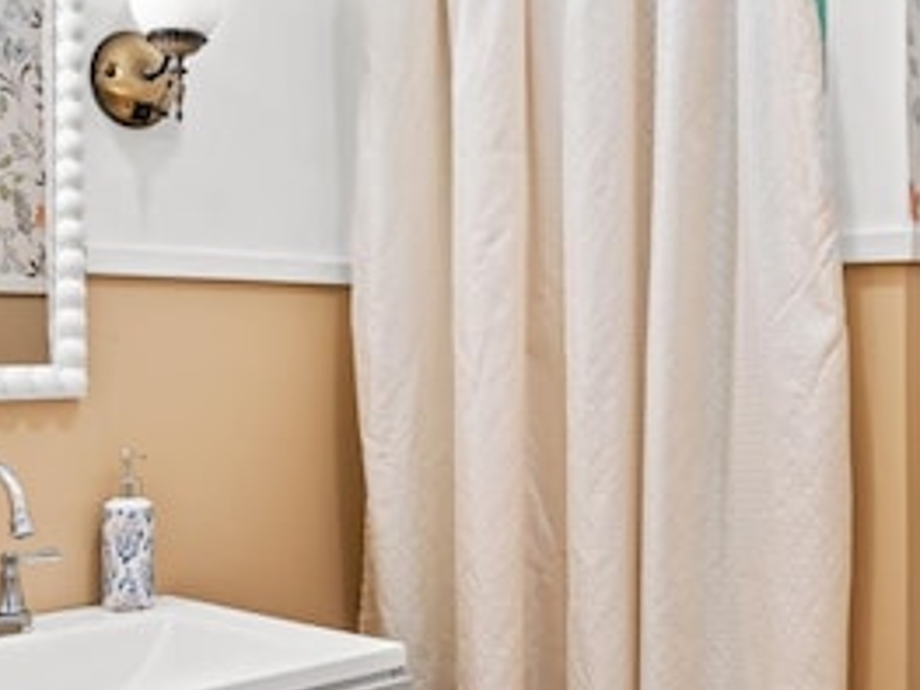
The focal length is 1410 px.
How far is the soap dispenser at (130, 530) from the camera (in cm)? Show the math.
Edge pixels: (128, 449), (128, 611)
Real size ≈ 20.9 cm
Size in pixels = 611 - 449 = 162 px
Distance from the camera = focal length × real size / size in pixels = 1410 × 20.9 / 162 = 181.9 cm
